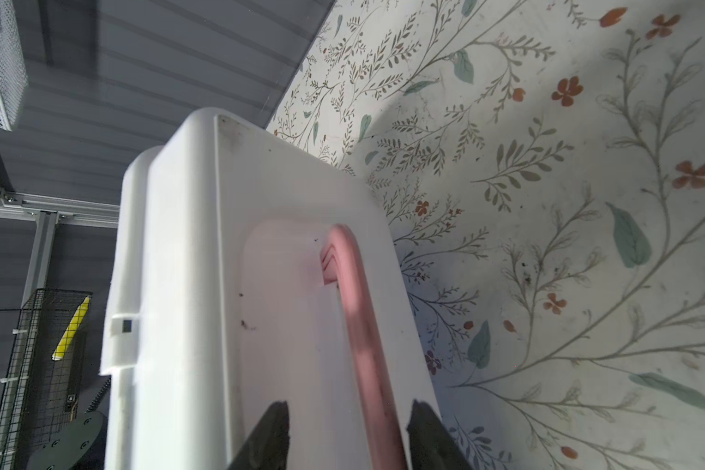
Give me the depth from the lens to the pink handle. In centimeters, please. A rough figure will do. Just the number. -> 9
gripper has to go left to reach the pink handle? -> No.
